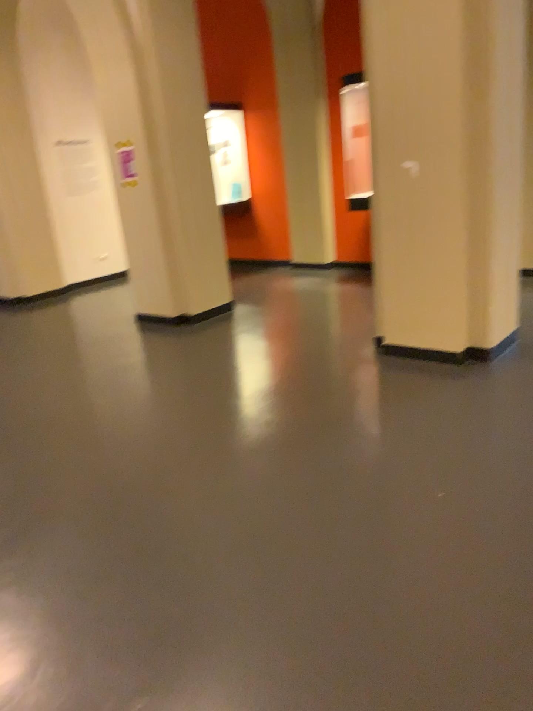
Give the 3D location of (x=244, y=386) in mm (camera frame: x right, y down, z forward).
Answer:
(-138, 253, 3900)

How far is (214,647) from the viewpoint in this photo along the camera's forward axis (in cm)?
181

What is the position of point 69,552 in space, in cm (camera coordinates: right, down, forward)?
(-78, 81, 235)

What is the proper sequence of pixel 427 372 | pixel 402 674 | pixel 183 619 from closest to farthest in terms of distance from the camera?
1. pixel 402 674
2. pixel 183 619
3. pixel 427 372

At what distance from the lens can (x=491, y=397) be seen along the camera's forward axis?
3346 millimetres

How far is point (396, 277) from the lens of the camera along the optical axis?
391 cm

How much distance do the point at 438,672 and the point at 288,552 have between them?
70cm

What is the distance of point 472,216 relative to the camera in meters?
3.63

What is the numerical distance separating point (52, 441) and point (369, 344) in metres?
2.35

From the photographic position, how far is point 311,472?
2.76 metres

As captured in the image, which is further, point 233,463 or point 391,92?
point 391,92

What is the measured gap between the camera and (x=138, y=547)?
234cm

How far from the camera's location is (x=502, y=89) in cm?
359

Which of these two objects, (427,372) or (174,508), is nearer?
(174,508)

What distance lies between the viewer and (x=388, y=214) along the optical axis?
12.5 ft

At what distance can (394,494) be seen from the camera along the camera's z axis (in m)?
2.51

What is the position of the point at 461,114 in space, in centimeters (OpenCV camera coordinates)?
(113, -135, 342)

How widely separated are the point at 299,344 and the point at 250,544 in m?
2.52

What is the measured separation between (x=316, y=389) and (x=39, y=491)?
1724 mm

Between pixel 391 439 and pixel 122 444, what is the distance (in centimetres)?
145

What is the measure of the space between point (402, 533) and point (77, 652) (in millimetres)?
1206

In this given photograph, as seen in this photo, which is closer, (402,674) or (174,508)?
(402,674)

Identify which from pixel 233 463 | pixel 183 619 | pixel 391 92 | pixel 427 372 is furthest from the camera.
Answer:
pixel 427 372
